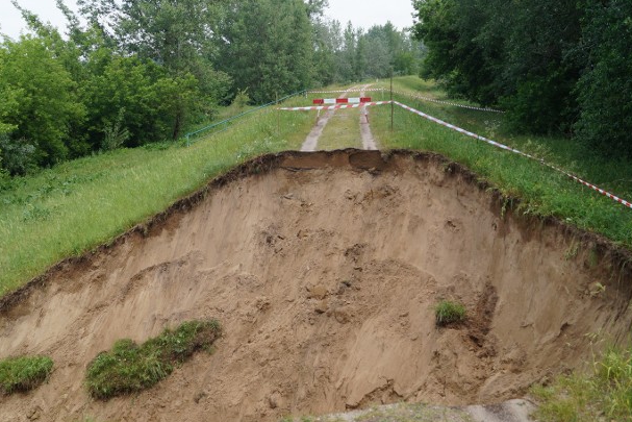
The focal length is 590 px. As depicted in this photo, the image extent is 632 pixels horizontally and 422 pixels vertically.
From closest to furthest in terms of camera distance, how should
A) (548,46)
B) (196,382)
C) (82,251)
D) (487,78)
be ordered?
1. (196,382)
2. (82,251)
3. (548,46)
4. (487,78)

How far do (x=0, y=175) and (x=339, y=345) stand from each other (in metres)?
15.2

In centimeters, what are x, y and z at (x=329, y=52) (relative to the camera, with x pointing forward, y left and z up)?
(6814, -152, 1798)

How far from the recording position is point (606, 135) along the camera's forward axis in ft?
42.5

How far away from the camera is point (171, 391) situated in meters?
8.80

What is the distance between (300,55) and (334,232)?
39787mm

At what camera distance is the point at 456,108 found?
26.9 m

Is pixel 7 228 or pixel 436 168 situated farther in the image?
pixel 7 228

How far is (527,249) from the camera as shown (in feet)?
30.5

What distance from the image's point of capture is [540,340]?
27.0ft

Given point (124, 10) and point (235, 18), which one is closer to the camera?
point (124, 10)

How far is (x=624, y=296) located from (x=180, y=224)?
24.6 ft

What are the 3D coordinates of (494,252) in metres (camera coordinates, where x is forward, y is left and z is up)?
(9.88, -2.98, -0.70)

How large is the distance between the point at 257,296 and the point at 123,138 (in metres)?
19.0

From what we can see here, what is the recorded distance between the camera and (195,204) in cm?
1129

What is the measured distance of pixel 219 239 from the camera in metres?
11.0

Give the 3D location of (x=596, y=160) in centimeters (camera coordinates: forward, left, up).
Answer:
(1325, -622, 110)

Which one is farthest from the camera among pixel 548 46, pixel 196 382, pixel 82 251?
pixel 548 46

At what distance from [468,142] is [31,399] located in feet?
32.1

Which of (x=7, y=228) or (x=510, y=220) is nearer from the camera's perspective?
(x=510, y=220)

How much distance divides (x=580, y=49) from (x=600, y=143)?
2.49 meters

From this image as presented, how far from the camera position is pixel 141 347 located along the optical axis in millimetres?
9254

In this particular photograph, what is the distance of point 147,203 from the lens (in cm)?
1145
